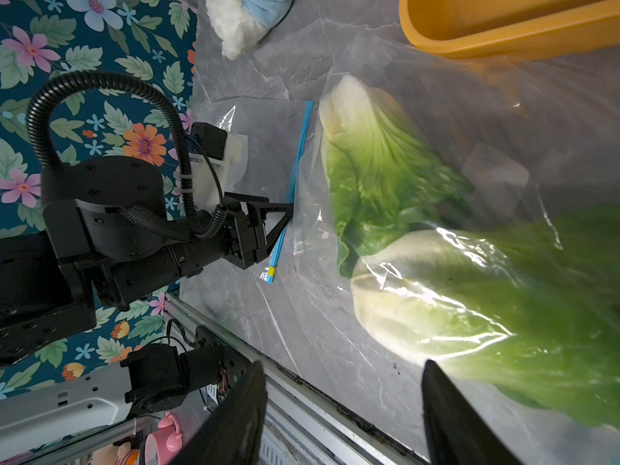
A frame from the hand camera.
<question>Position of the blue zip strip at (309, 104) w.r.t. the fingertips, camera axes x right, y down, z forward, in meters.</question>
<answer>(-0.038, -0.215, 0.279)</answer>
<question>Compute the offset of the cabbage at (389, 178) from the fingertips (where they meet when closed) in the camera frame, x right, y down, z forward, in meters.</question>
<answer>(0.037, -0.082, 0.087)</answer>
